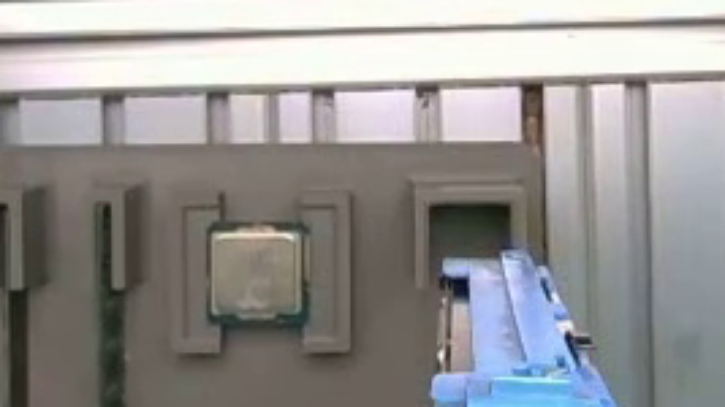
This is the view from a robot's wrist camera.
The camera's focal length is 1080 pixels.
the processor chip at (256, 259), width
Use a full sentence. Width-wise, the processor chip at (256, 259) comes in at 34 millimetres.
